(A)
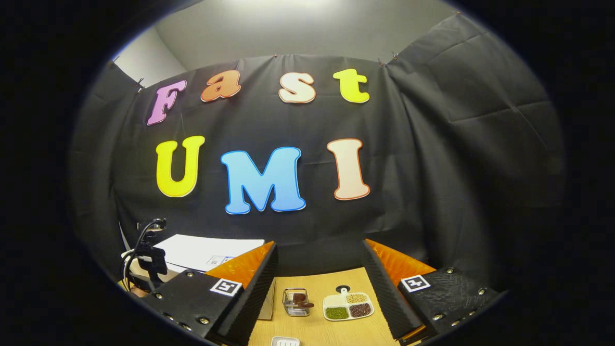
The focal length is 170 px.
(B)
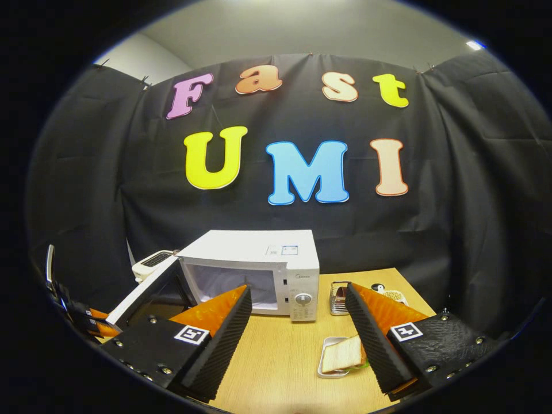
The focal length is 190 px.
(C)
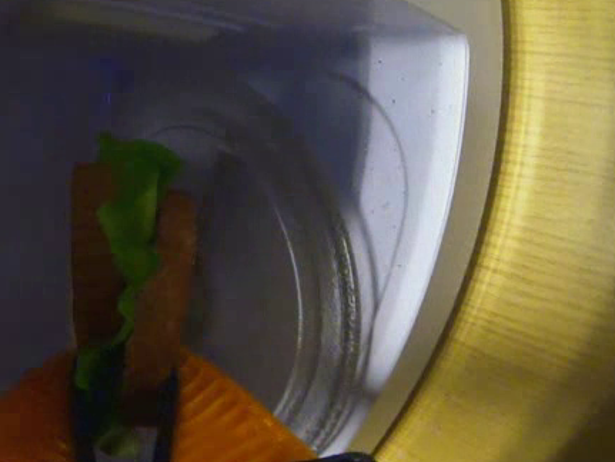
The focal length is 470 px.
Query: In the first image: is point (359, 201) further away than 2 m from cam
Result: no
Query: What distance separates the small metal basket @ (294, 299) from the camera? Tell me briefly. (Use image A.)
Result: 0.355 m or so.
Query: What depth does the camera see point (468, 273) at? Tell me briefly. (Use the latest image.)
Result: Close to 0.176 m.
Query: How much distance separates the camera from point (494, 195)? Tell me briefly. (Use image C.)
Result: 0.166 m.
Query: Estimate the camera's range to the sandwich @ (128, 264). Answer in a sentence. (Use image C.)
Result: The sandwich @ (128, 264) sits about 0.108 m away.
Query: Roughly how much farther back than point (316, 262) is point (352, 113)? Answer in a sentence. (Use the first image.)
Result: I'd say 0.119 m.
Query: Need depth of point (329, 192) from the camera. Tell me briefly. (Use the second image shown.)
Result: Looks like 0.732 m.
